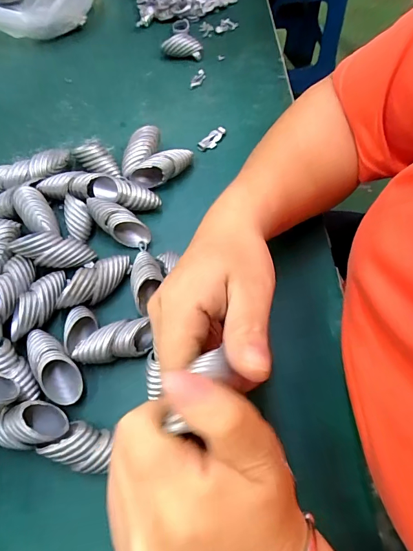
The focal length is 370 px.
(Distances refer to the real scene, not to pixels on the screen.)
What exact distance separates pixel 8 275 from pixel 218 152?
227 mm

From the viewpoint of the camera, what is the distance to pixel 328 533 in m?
0.234

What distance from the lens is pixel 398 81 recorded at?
0.227m

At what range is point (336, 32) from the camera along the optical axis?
107.5cm

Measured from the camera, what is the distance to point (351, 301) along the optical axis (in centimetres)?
26.2

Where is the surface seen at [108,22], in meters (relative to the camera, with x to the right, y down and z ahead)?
(-0.125, -0.323, 0.451)

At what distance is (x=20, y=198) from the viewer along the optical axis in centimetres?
31.6

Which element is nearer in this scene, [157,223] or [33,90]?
[157,223]

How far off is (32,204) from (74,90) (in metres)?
0.179

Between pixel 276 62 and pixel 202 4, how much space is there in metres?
0.131

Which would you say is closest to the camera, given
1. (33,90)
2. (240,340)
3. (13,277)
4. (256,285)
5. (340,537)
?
(240,340)

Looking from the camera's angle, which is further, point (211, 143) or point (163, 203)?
point (211, 143)

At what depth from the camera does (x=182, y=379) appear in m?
0.148

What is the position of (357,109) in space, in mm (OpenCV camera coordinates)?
(110, -123, 266)

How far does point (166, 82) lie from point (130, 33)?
0.302 feet

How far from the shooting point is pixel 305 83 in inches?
44.40

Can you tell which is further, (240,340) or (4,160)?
(4,160)

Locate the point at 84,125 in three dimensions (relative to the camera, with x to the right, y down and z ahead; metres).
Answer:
(-0.131, -0.162, 0.384)

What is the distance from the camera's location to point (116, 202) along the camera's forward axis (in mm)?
320

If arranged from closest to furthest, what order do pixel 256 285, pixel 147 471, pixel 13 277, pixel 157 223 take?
pixel 147 471 → pixel 256 285 → pixel 13 277 → pixel 157 223

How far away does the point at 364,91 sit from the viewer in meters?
0.260

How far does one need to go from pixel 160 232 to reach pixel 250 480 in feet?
0.742

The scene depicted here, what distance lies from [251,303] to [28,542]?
207 millimetres
